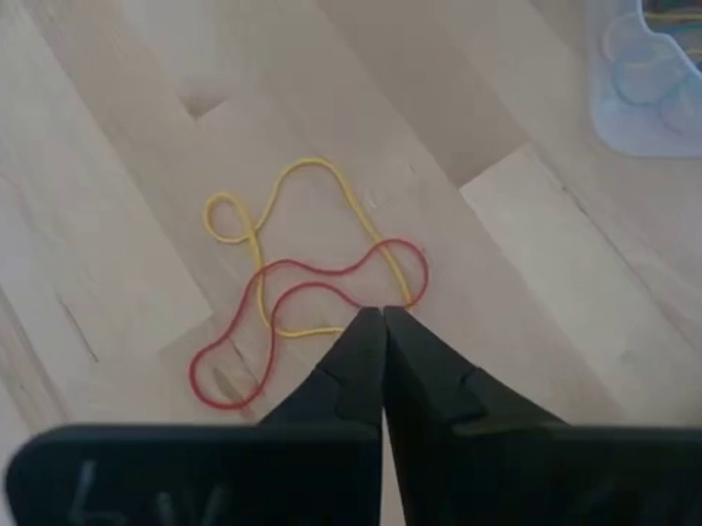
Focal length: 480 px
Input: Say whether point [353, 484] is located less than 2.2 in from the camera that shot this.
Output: Yes.
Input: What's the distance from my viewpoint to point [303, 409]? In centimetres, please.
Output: 6.1 cm.
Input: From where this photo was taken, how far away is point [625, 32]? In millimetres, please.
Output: 253 mm.
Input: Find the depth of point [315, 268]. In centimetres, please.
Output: 24.7 cm.
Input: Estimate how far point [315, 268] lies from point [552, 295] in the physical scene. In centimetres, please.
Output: 12.0 cm.
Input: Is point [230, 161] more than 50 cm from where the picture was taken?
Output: No.
